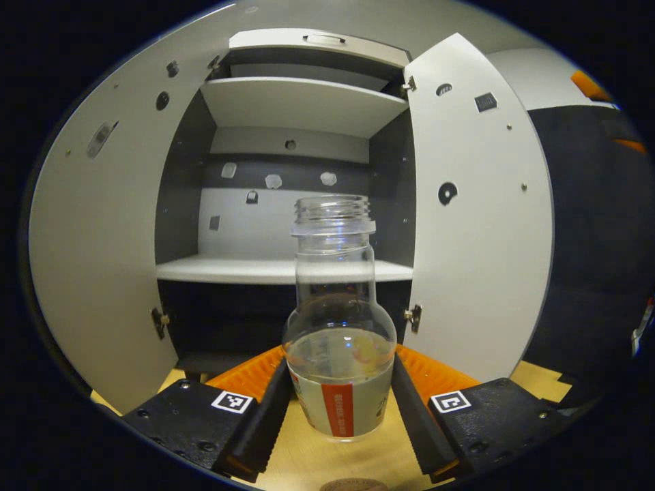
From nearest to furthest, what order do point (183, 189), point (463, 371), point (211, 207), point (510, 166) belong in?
point (510, 166), point (463, 371), point (183, 189), point (211, 207)

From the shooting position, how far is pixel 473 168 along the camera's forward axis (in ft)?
0.772

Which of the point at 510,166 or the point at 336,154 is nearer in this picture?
the point at 510,166

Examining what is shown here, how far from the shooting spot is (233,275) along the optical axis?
304 mm

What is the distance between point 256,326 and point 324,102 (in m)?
0.642

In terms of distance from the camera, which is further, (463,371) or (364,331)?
(463,371)

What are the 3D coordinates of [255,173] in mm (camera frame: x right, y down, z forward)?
(-199, -222, 545)

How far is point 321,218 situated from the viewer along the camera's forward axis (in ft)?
0.298

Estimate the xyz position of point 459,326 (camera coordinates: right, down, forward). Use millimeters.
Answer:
(186, 132, 249)

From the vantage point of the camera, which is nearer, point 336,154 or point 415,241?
point 415,241

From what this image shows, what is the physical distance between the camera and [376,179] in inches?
21.94

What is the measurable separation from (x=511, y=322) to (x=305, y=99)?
604 mm

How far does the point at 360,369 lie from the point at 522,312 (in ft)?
0.680

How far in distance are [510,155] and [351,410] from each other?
1.039 feet

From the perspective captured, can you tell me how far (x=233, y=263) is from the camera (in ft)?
1.335

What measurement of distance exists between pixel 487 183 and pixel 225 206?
0.574 meters

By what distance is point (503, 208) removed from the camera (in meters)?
0.193

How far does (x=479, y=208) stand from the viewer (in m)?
0.231

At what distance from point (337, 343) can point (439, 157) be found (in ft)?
1.160

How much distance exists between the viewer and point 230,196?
0.533 m

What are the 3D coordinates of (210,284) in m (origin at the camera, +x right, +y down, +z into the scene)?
(-0.313, 0.116, 0.514)

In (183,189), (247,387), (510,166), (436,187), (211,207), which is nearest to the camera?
(247,387)

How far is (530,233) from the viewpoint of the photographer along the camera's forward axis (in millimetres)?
156
